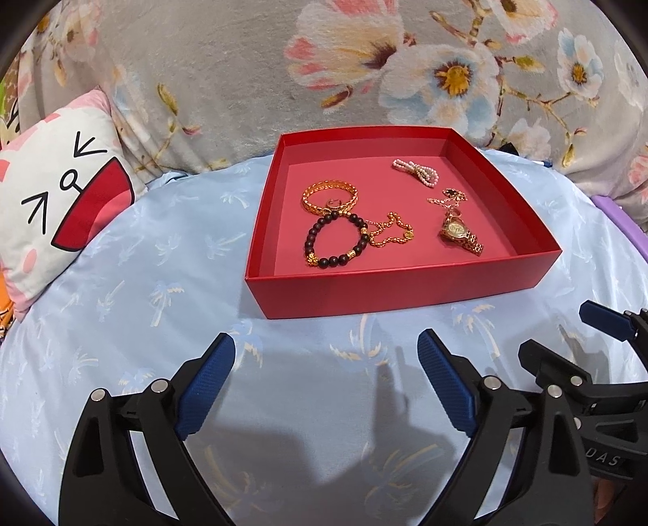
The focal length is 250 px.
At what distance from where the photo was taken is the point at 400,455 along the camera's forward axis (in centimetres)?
9.8

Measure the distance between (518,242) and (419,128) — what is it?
0.200m

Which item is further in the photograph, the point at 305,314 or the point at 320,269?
the point at 320,269

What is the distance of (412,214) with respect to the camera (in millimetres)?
239

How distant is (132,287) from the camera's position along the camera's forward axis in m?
0.206

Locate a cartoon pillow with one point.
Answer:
(61,194)

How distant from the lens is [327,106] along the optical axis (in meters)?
0.342

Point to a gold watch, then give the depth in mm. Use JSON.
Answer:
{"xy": [460, 234], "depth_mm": 199}

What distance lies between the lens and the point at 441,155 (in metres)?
0.315

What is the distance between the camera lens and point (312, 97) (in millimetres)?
329

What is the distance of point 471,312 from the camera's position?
6.33 inches

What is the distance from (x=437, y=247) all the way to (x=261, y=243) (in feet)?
0.496

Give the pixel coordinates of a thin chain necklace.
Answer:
[448,200]

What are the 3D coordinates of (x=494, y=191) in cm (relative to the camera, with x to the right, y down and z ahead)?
(18.6, -7.7, 21.8)

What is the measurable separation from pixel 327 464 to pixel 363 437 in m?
0.025

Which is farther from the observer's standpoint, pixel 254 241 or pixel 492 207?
pixel 492 207

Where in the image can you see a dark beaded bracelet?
(337, 241)

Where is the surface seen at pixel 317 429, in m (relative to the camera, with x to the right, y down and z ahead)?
(-0.004, 0.091, 0.114)

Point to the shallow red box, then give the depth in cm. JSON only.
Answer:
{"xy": [405, 283], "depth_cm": 14.5}

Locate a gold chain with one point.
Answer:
(392, 235)

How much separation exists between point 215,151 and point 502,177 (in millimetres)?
446

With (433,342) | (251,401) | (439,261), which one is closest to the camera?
(433,342)

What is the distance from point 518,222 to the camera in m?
0.185
